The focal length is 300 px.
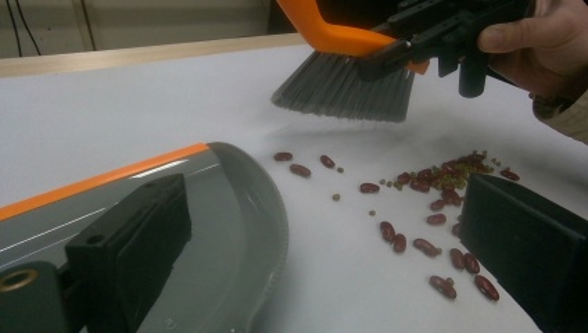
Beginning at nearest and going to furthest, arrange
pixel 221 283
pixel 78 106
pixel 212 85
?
1. pixel 221 283
2. pixel 78 106
3. pixel 212 85

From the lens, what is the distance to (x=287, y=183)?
0.232 meters

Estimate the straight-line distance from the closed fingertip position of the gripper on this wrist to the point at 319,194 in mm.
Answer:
117

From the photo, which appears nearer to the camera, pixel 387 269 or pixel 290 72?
pixel 387 269

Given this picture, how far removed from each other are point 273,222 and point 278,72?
257mm

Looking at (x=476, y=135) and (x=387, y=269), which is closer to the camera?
(x=387, y=269)

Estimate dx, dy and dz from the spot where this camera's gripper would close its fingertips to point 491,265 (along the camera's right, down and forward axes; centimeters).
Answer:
(4.3, 1.9, -3.4)

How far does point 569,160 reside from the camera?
34.3cm

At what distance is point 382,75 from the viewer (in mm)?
244

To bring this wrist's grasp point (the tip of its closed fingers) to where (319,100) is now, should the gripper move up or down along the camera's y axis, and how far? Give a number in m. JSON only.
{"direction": "up", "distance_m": 0.067}

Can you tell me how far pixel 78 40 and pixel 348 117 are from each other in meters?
1.344

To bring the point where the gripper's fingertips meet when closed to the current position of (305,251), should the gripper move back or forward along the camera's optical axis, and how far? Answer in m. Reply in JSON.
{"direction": "forward", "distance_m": 0.074}

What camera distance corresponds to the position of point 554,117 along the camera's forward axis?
0.842ft

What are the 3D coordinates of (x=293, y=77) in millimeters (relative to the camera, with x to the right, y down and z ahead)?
(-1, -78, 261)

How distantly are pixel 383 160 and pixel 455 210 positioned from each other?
7.3cm

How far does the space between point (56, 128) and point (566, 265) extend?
302mm

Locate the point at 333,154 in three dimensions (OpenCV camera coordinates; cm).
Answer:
(3.5, -1.1, 27.2)

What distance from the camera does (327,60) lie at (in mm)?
255

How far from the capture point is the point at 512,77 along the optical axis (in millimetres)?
267

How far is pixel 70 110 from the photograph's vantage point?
25.5 centimetres

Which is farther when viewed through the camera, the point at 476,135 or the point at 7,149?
the point at 476,135

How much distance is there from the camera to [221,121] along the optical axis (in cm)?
28.1

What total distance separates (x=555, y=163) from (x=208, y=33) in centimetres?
153.1

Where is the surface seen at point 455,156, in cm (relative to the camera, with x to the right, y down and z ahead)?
(16.5, -1.1, 30.6)

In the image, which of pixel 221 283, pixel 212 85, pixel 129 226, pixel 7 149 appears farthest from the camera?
pixel 212 85

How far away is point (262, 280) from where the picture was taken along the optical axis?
0.167 metres

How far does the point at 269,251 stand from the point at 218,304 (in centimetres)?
4.2
